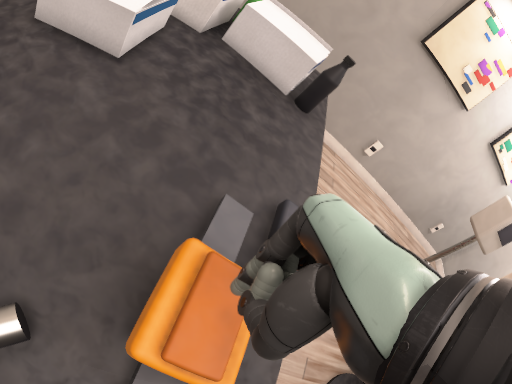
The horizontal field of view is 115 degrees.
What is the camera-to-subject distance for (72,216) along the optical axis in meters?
0.229

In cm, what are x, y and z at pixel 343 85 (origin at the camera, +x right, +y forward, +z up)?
(86.1, 225.8, 104.8)

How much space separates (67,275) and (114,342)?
0.082 metres

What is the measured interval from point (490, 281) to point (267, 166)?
438 mm

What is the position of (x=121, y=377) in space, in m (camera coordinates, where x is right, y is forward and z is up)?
(-0.132, 0.179, -0.182)

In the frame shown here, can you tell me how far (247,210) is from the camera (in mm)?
370

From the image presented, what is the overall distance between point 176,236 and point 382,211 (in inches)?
120.38

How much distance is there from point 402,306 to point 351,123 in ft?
8.967

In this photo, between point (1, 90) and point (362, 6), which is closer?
point (1, 90)

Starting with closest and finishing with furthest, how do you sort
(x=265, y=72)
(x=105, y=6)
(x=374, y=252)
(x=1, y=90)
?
(x=374, y=252), (x=1, y=90), (x=105, y=6), (x=265, y=72)

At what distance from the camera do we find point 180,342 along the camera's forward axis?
0.167 metres

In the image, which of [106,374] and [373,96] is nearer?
[106,374]

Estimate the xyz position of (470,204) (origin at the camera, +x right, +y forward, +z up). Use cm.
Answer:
(291.2, 259.9, -17.0)

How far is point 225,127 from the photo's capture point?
1.508ft

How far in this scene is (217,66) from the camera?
1.833 feet

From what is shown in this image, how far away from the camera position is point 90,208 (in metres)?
0.247

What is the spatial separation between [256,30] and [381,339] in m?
0.736

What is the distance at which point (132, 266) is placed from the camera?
24.8 cm

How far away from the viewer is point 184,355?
16.3cm

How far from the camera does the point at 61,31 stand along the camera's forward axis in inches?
12.56

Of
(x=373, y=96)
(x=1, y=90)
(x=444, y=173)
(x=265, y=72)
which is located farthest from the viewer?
(x=444, y=173)

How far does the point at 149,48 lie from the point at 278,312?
546mm

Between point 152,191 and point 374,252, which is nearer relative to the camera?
point 374,252
